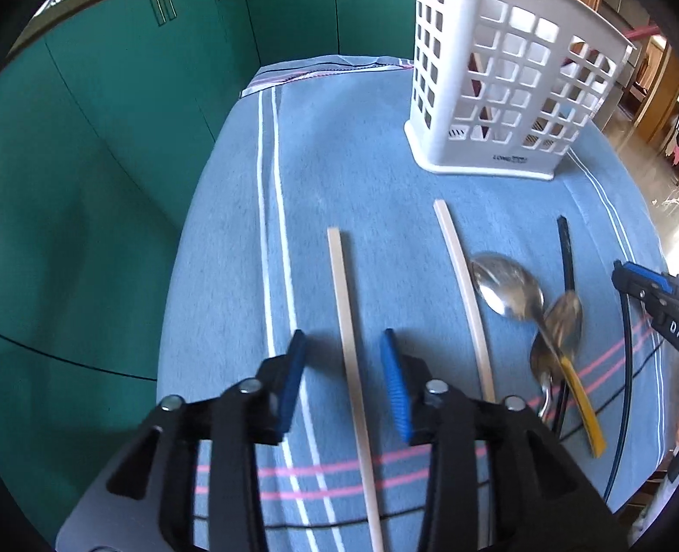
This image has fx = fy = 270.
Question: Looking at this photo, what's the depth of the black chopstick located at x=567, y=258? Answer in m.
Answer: approximately 0.139 m

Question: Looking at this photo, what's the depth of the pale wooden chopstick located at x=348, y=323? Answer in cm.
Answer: approximately 13.3 cm

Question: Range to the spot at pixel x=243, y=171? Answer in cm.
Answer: approximately 17.9 cm

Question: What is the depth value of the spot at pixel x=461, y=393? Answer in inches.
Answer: approximately 2.8 in

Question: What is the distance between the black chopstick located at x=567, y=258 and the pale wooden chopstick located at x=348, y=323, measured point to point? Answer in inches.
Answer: approximately 6.4 in

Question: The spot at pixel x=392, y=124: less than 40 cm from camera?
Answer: yep

